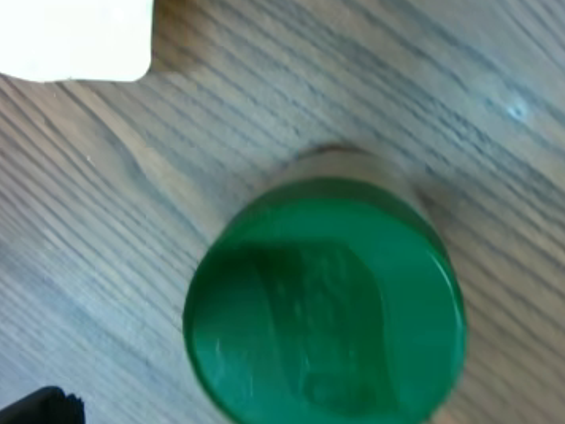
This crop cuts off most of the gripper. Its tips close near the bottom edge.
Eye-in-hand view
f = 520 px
(1) How much further along its pointing direction must the tool tip go to reach the level of the green cap at x=326, y=319? Give it in mm. Number only.
Solution: 23
(2) Measure how far the green cap at x=326, y=319 sits above or below the gripper's centerline in the wrist view. Give it in mm.
Solution: 6 up
(3) Sideways move to line up with the green cap at x=326, y=319, please. Give it in mm.
Solution: 4 left
